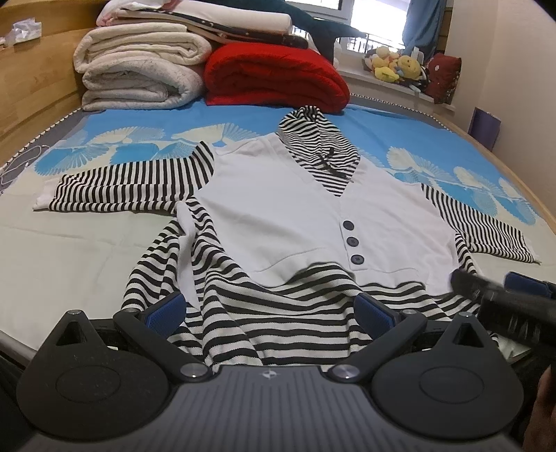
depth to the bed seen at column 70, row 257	31 cm.
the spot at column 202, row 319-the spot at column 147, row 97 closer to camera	The spot at column 202, row 319.
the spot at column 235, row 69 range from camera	81 cm.
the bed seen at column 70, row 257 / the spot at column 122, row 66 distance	84 cm.
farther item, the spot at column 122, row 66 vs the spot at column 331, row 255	The spot at column 122, row 66.
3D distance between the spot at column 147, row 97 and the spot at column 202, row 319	94 cm.
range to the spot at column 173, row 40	74 cm.
